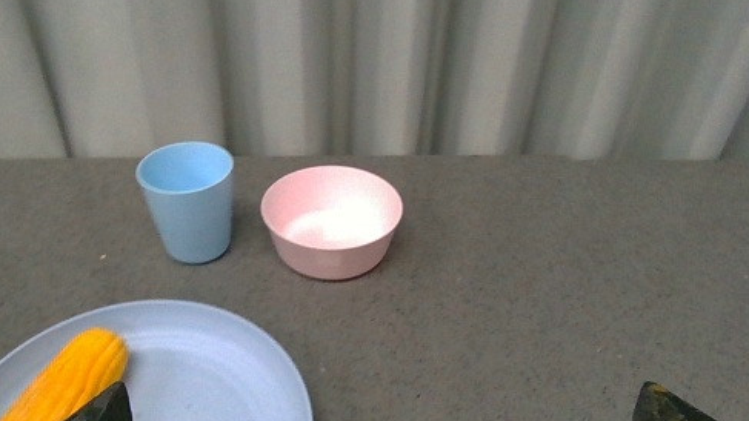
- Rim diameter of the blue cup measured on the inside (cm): 7
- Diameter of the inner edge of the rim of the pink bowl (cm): 11
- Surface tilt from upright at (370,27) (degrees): 0
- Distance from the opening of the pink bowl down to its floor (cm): 4
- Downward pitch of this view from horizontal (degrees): 35
